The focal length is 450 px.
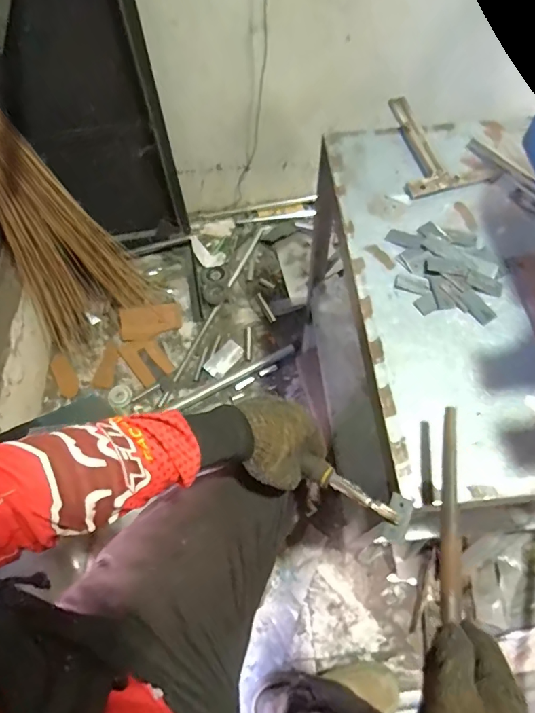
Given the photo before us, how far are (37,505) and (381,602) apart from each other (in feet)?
2.562

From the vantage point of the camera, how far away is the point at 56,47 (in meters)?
0.788

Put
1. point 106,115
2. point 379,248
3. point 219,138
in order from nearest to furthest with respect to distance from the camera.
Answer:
point 379,248, point 106,115, point 219,138

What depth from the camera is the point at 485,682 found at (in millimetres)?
353

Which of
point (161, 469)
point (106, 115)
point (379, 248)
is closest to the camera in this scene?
point (161, 469)

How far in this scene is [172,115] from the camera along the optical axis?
1066 millimetres

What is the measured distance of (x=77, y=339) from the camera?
115.4cm

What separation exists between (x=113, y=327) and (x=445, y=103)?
3.318 ft

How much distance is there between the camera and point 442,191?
672mm

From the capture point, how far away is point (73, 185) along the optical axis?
3.579 feet

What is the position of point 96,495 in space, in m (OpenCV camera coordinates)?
(-0.135, 0.109, 0.354)

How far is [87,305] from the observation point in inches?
46.33

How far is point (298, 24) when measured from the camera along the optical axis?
929 mm

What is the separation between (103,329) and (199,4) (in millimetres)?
746

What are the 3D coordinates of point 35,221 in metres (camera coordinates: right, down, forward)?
(-0.503, -0.292, 0.977)

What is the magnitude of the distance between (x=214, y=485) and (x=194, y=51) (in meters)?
0.908

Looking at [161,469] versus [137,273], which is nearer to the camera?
[161,469]

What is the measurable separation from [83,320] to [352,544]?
0.830m

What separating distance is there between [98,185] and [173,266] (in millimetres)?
271

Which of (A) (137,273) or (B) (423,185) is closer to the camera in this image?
(B) (423,185)

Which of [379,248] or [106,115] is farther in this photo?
[106,115]

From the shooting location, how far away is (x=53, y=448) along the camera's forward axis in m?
0.347

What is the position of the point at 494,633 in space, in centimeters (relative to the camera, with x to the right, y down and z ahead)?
(42.9, 52.3, 85.2)
